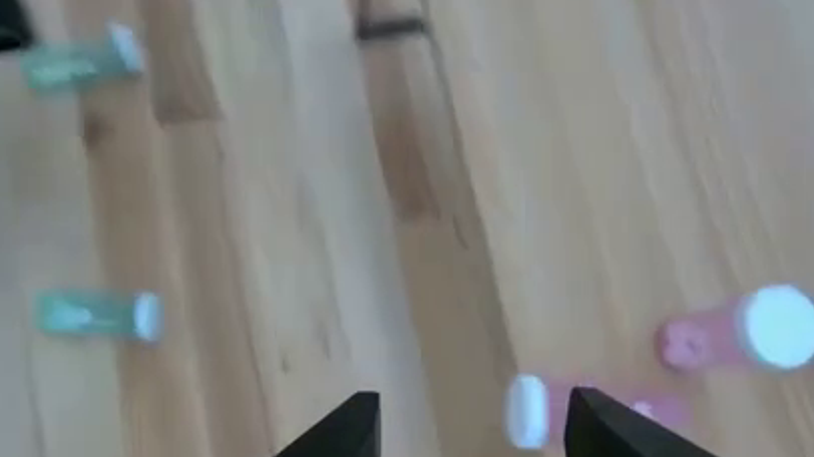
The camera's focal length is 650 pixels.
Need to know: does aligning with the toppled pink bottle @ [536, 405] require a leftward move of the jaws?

No.

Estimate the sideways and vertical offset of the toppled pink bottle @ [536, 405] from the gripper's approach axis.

3.5 cm right, 6.2 cm down.

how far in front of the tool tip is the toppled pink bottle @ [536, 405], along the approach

Roughly 11.7 cm.

